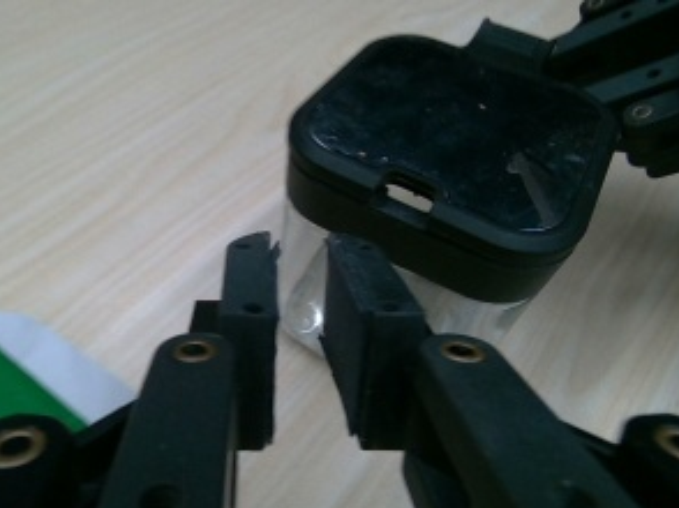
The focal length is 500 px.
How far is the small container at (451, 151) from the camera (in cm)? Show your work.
Physical size ≈ 7.5 cm
Edge pixels: (290, 194), (599, 182)
Size in the image = √((599 − 290)² + (194 − 182)²) = 309 px
Distance = focal length × physical size / size in the image = 500 × 7.5 / 309 = 12.1 cm
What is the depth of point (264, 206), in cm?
23.2
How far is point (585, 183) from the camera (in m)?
0.12
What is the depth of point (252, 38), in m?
0.33
